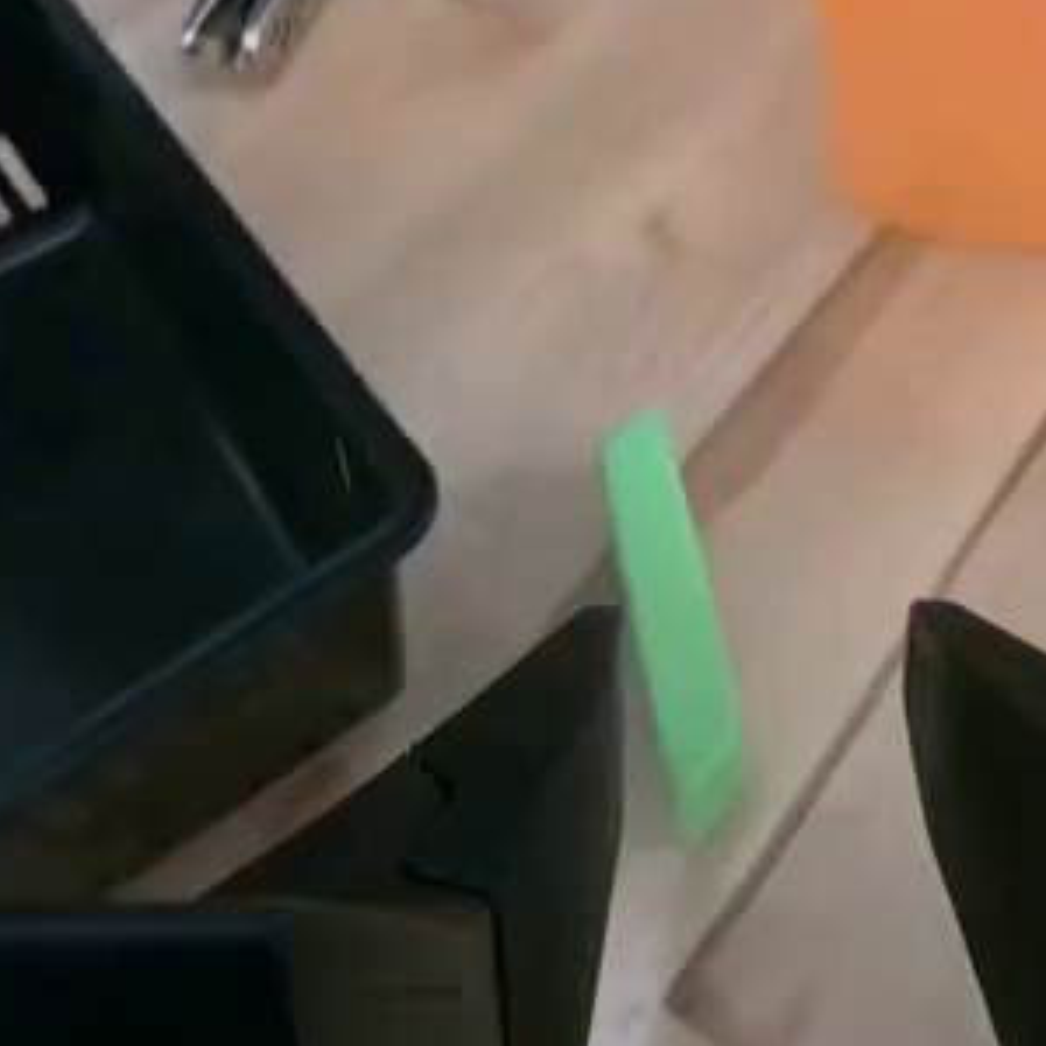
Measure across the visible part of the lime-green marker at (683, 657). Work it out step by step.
Physical size ~ 5.3 cm
Opposite edges: (630, 429), (721, 818)
Size in pixels = sqrt((721 - 630)**2 + (818 - 429)**2) = 400 px
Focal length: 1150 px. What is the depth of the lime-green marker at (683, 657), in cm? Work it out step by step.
Depth = focal length * physical size / size in pixels = 1150 * 5.3 / 400 = 15.2 cm
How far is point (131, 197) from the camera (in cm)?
18.0
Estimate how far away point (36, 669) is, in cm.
17.0
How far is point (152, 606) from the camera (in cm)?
17.4
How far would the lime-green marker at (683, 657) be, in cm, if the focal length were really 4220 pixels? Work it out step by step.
Depth = focal length * physical size / size in pixels = 4220 * 5.3 / 400 = 55.9 cm
